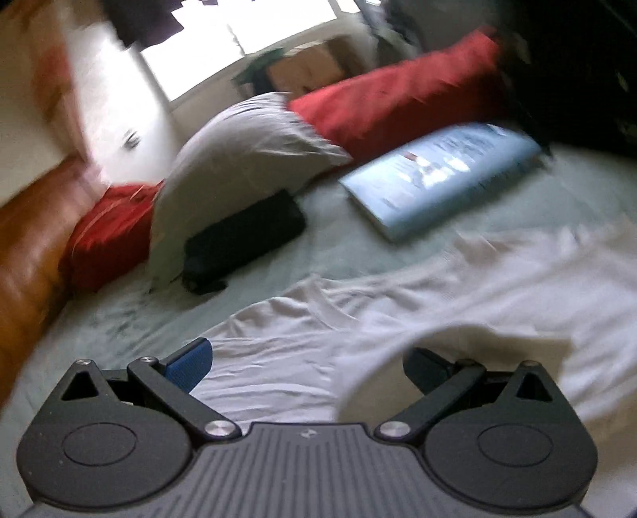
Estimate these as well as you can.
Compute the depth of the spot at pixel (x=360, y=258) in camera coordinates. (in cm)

32.0

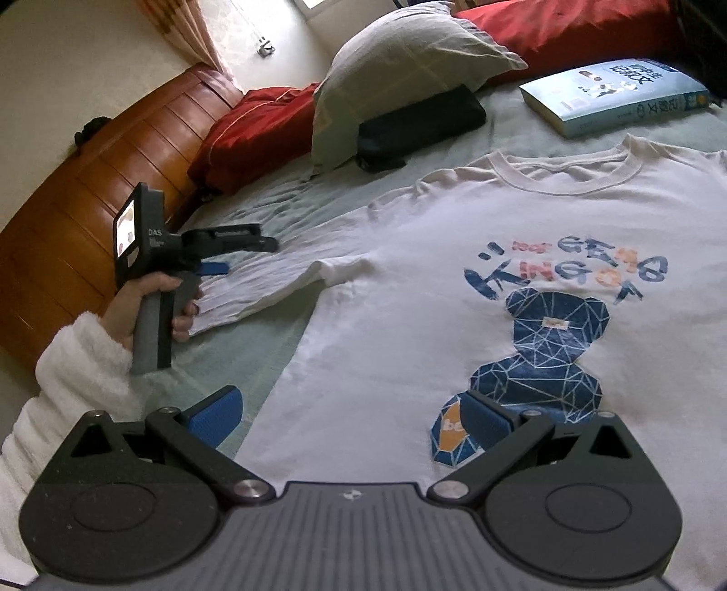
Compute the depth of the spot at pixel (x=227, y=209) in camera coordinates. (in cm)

85.5

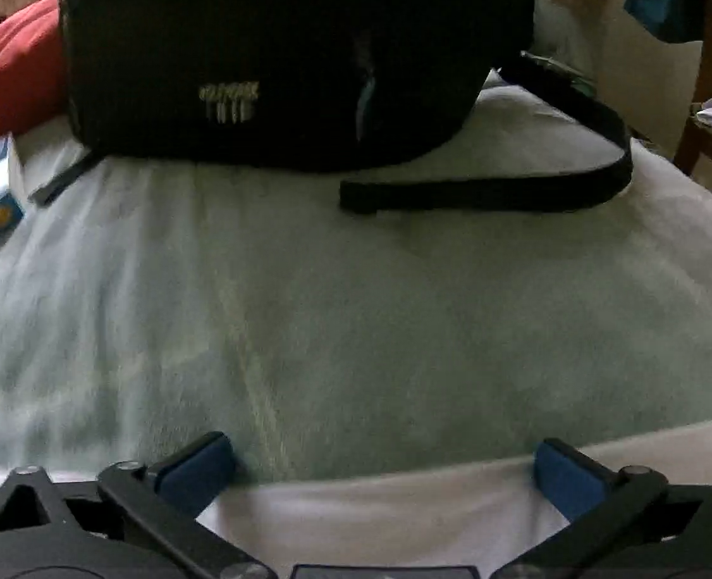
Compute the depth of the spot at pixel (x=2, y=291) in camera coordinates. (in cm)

21.3

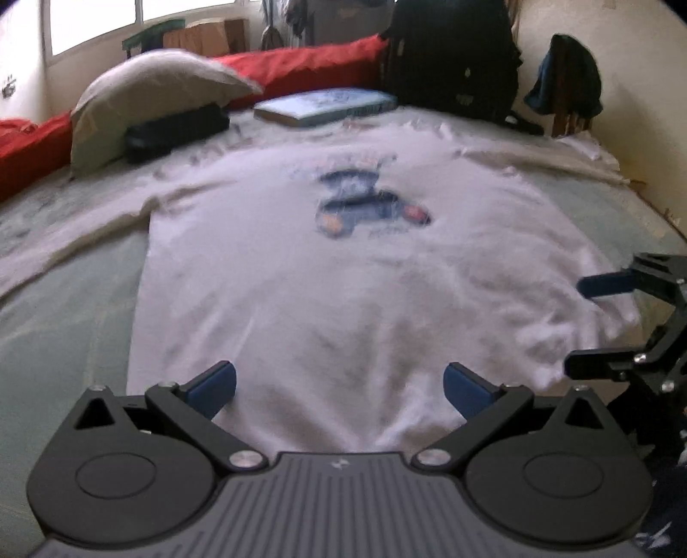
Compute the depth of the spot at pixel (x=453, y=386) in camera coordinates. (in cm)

12.3

